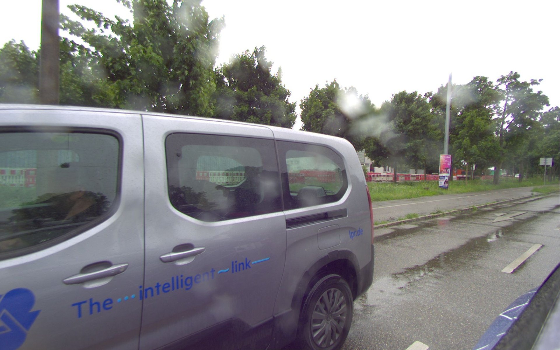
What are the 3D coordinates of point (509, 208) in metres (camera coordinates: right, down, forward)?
(10.96, 1.65, 13.61)

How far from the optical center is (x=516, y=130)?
1368 inches

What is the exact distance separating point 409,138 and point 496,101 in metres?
10.7

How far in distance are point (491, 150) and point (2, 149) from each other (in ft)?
126

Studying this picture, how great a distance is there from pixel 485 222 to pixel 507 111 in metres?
32.0

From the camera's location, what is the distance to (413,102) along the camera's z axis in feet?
103

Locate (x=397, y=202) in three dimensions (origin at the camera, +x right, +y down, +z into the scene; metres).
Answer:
(5.75, 1.40, 13.73)

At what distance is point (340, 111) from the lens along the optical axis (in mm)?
12665

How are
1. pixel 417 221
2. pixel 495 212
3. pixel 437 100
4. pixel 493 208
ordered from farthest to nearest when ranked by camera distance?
pixel 437 100 > pixel 493 208 > pixel 495 212 > pixel 417 221

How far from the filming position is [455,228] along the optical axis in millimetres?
8167

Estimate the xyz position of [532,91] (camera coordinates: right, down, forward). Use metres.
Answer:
(25.89, -7.83, 29.31)

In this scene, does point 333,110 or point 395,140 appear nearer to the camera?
point 333,110

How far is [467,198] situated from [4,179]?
65.2ft

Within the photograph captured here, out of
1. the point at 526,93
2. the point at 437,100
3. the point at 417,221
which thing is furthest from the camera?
the point at 437,100

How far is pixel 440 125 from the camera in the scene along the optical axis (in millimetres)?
36663

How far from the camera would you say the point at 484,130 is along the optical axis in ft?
85.4

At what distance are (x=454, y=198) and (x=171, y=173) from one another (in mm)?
18084

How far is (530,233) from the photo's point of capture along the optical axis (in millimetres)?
7563

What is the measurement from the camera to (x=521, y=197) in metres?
19.2

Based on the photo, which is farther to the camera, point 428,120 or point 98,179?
point 428,120

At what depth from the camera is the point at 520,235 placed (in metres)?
7.33

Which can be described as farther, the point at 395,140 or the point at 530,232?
the point at 395,140

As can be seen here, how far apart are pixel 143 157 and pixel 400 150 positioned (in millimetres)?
32116
